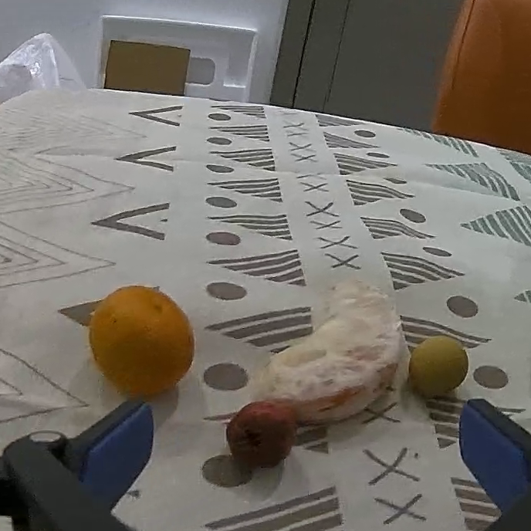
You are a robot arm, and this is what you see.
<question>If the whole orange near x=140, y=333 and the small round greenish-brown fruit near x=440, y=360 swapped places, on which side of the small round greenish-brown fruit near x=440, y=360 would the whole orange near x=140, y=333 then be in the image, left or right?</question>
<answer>right</answer>
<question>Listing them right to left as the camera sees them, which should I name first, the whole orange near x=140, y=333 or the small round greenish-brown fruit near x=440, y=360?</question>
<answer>the small round greenish-brown fruit</answer>
